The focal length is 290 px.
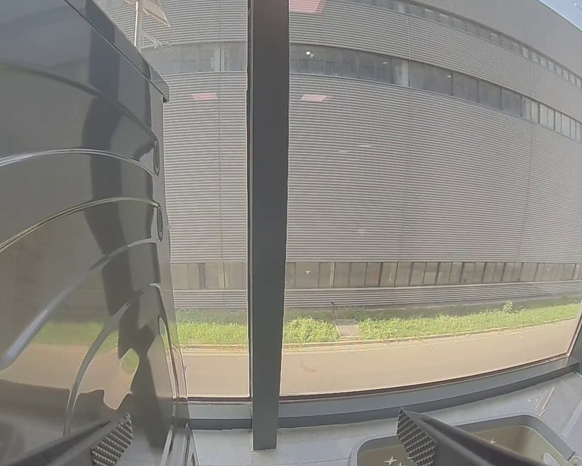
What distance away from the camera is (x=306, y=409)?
0.759 metres

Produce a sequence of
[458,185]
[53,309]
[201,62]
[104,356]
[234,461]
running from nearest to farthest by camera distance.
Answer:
[53,309], [104,356], [234,461], [201,62], [458,185]

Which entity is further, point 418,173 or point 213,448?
point 418,173

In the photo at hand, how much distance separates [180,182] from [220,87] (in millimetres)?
256

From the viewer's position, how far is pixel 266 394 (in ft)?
2.046

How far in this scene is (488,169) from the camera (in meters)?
0.826

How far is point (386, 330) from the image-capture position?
876mm

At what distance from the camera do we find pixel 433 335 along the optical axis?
90.5 cm

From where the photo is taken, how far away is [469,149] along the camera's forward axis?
31.60 inches

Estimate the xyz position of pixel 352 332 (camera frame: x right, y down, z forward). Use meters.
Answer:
(0.199, 0.306, 0.859)

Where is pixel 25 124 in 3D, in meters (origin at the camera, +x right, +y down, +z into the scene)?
(-0.144, -0.067, 0.116)

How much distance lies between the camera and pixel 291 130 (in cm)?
72.3

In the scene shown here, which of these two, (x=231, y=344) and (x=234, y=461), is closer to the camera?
(x=234, y=461)

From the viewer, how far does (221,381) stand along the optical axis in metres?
0.778

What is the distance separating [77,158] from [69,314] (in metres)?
0.114

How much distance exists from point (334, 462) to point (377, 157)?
0.802 metres

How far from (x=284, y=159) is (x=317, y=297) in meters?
0.426

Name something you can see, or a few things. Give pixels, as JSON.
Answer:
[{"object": "machine", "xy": [5, 216]}]
